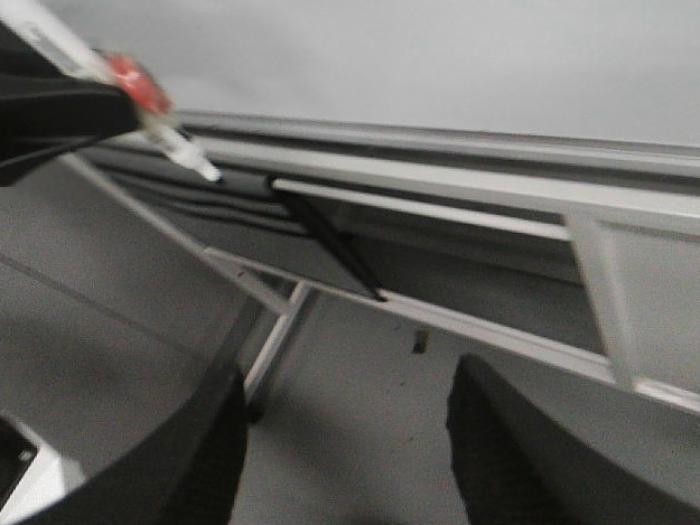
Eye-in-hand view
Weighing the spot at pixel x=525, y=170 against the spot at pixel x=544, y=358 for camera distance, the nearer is the spot at pixel x=525, y=170.
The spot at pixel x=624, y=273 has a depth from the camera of 40.7 cm.
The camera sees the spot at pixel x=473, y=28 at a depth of 25.4 cm.
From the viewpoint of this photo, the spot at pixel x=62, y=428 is 106.5 cm away.
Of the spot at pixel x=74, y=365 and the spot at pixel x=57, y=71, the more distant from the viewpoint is the spot at pixel x=74, y=365.
